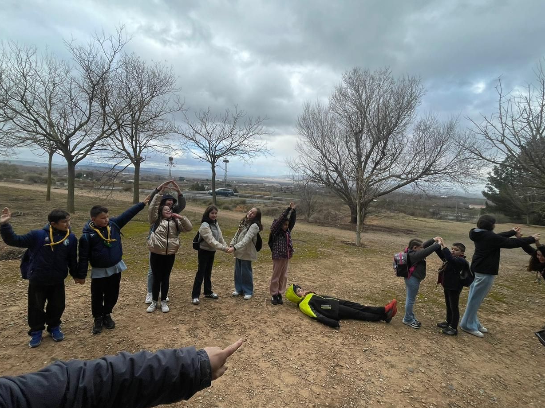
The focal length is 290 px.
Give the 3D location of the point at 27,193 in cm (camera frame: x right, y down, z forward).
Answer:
(-1774, -81, 2045)

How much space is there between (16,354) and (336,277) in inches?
238

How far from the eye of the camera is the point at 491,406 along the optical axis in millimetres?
3182

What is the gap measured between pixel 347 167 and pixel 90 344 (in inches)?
607

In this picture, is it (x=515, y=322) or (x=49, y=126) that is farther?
(x=49, y=126)

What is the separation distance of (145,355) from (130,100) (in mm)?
13274

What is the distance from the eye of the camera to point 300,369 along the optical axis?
351cm

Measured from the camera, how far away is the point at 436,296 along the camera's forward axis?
21.2 ft

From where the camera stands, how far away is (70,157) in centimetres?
1275

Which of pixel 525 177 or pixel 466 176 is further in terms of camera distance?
pixel 466 176

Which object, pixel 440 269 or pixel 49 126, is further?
pixel 49 126

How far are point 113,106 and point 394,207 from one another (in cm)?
2372

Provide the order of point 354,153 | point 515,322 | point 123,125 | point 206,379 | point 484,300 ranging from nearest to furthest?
point 206,379, point 515,322, point 484,300, point 123,125, point 354,153

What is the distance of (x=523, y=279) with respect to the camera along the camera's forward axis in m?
8.77

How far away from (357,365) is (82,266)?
11.9 feet

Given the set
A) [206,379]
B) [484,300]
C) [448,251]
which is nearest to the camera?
[206,379]

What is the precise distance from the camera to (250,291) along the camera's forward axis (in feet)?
18.0

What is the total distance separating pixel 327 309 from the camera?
15.6 ft

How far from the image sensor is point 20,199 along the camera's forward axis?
16634 mm

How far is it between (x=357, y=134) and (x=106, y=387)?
15799 millimetres

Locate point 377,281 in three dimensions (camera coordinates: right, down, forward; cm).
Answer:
(257, 188, 737)

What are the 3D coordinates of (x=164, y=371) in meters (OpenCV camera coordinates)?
(-0.52, 0.80, 1.42)

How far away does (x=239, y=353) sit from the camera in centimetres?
373
